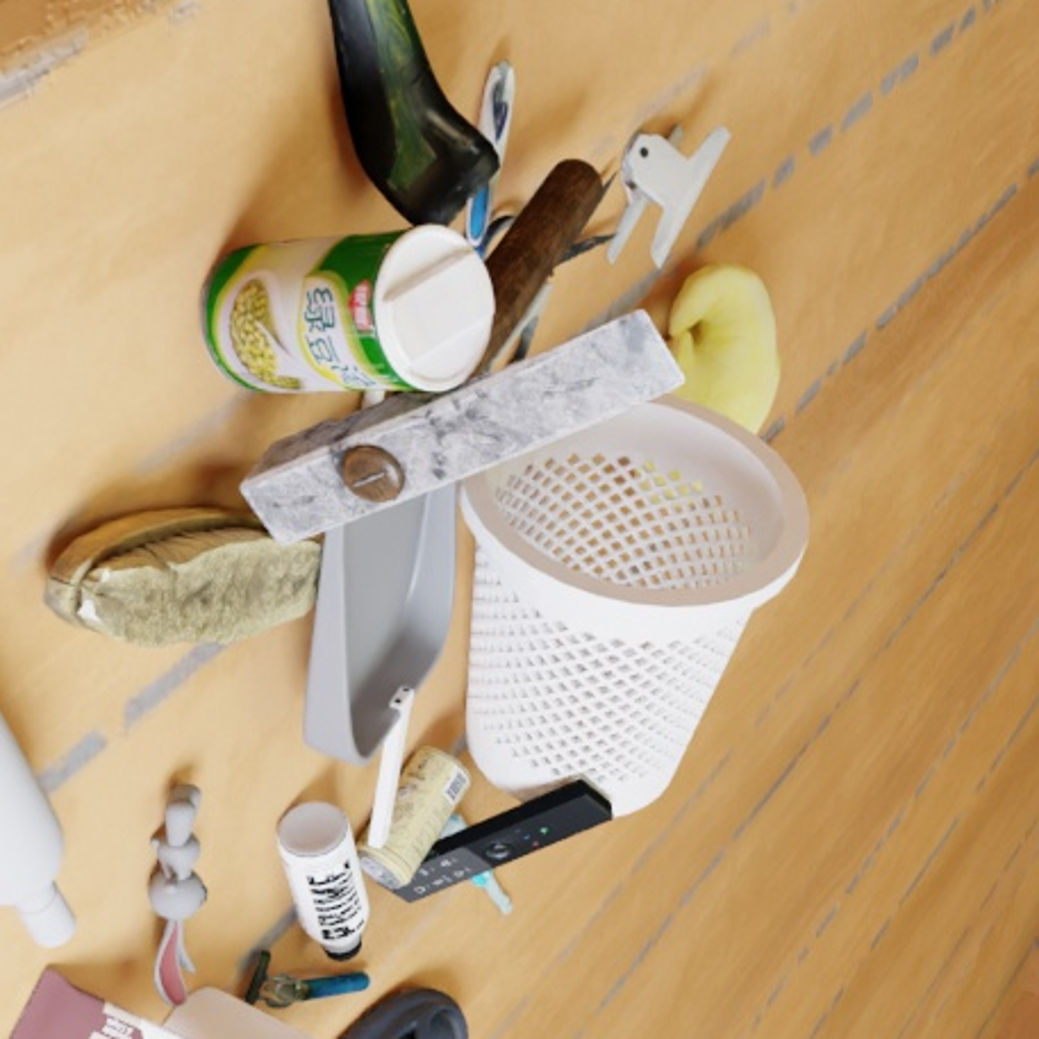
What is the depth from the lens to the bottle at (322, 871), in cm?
117.7
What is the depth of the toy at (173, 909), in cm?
104.5
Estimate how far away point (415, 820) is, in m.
1.22
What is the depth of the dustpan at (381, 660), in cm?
111.1
